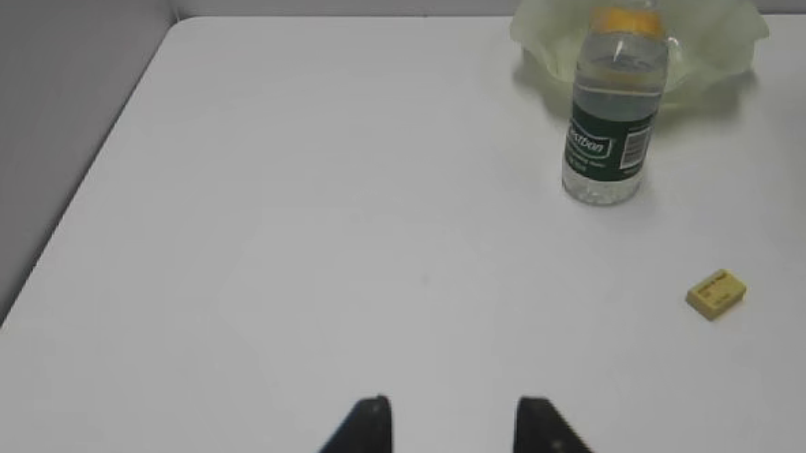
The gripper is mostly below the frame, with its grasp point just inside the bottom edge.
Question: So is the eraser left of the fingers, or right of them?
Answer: right

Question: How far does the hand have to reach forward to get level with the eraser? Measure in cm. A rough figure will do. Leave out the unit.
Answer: 29

